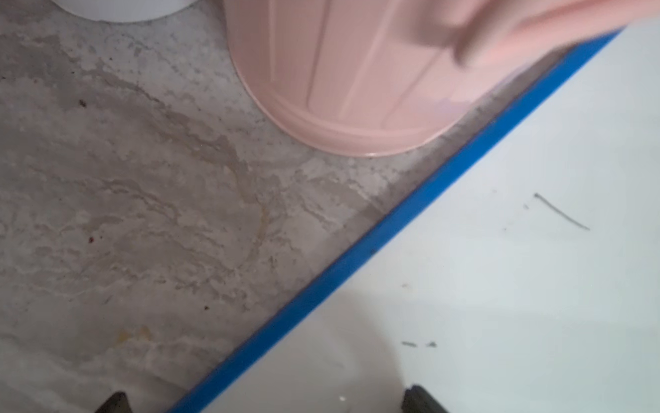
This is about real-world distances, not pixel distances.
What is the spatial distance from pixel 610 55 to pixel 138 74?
152mm

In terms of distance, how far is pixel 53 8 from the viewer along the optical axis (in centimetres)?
10.1

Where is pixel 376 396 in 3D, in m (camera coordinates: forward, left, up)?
(0.101, -0.012, -0.052)

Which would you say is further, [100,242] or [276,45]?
[100,242]

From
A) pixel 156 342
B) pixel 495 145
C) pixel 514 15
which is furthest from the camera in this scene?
pixel 495 145

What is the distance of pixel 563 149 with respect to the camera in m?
0.119

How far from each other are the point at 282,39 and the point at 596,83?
0.348ft

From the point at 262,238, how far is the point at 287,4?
6.2 centimetres

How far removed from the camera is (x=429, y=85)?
73 millimetres

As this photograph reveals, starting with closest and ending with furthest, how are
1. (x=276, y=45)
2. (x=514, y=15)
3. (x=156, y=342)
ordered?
(x=514, y=15) < (x=276, y=45) < (x=156, y=342)

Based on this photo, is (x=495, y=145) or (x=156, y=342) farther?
(x=495, y=145)

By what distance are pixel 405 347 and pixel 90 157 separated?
114 millimetres

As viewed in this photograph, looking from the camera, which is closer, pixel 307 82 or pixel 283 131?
pixel 307 82

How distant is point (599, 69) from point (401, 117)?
79mm

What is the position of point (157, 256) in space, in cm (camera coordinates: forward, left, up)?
(9.8, 5.5, -1.5)

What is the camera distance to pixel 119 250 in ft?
0.316

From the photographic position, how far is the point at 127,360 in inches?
3.63

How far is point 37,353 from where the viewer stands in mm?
88

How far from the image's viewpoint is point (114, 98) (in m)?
0.101

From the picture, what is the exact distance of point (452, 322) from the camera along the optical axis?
0.107m

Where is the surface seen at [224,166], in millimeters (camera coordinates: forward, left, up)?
(104, 35, 12)

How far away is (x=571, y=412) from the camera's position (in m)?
0.110
